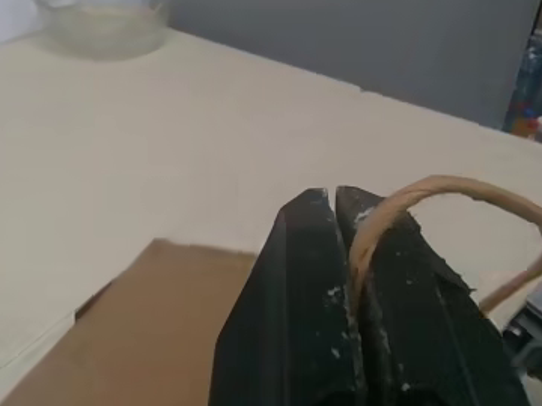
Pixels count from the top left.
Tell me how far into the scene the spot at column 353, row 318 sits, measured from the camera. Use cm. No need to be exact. 6 cm
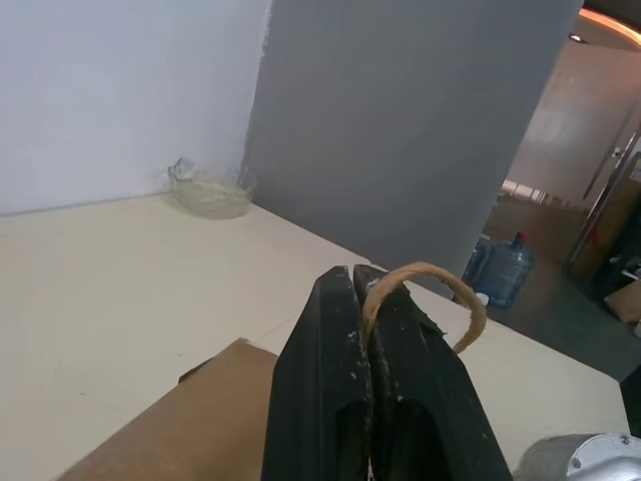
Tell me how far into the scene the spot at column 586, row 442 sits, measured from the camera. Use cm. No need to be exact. 23 cm
